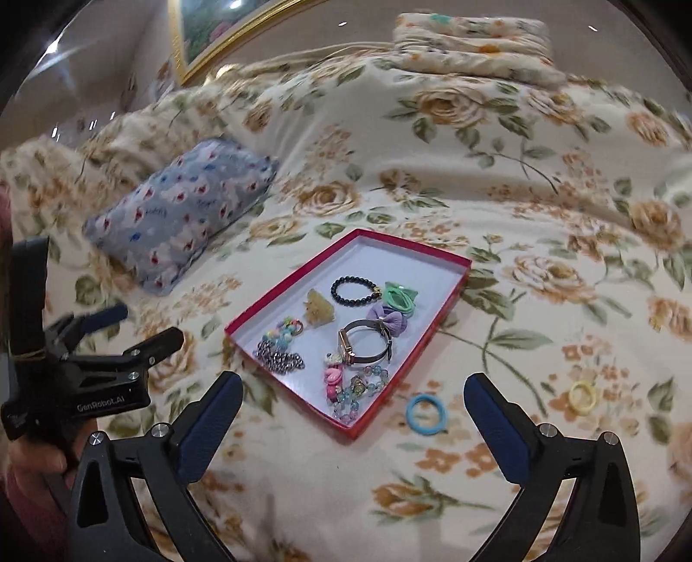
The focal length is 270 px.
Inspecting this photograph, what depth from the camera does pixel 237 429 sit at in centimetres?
21.9

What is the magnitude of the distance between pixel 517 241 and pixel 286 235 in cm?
49.0

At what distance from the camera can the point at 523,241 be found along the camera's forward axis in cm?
40.4

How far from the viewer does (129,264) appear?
485mm

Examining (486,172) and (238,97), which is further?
(238,97)

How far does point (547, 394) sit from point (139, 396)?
0.328m

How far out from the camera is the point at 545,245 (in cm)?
38.3

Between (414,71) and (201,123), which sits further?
(201,123)

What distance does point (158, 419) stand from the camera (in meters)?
0.269

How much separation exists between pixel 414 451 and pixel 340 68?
0.834 metres

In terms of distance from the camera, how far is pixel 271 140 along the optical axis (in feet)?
2.381

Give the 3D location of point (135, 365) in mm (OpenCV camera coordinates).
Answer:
(-131, 42, 117)

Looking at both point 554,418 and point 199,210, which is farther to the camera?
point 199,210

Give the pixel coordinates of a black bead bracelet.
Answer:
(354, 291)

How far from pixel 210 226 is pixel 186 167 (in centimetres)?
19.8

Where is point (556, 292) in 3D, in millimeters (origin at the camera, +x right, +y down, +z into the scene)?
(292, -4, 296)

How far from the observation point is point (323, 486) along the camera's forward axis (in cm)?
17.1

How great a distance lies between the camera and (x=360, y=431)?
21.4cm
